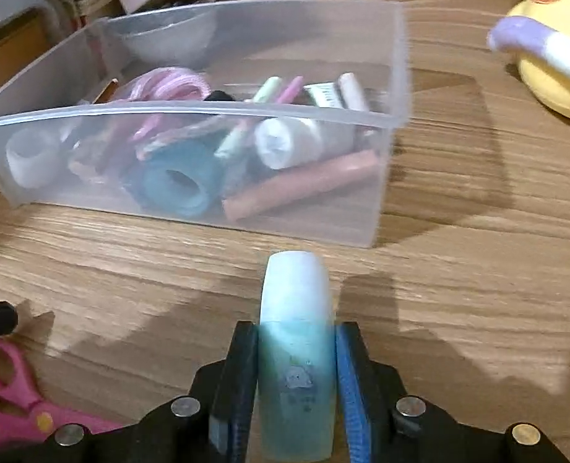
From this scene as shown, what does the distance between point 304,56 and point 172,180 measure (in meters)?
0.158

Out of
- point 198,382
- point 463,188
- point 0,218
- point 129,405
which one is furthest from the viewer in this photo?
point 0,218

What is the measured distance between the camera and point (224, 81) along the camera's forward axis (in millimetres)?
304

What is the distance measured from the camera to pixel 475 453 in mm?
63

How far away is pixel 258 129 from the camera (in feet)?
0.455

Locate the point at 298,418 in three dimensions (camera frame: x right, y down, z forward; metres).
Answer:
(0.004, 0.056, 0.106)

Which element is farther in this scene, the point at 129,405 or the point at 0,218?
the point at 0,218

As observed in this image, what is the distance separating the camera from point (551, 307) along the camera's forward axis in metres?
0.144

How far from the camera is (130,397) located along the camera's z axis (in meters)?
0.139

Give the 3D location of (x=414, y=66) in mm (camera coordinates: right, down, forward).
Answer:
(115, -149, 308)

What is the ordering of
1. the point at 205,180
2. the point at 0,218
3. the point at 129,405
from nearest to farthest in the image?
1. the point at 129,405
2. the point at 205,180
3. the point at 0,218

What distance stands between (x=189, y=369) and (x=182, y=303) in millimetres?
33

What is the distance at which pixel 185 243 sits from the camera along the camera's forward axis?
0.636ft

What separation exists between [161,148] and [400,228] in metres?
0.120

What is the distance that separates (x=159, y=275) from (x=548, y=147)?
26.4 centimetres

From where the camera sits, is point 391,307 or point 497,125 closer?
point 391,307

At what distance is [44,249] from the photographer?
203 millimetres

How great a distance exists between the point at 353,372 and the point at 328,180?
8.1cm

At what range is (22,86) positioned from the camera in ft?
0.706

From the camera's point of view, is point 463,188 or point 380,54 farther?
point 380,54

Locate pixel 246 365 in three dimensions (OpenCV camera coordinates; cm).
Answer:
(-1.0, 3.5, 9.7)

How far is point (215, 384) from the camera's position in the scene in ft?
0.296

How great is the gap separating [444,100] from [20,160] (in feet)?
0.985
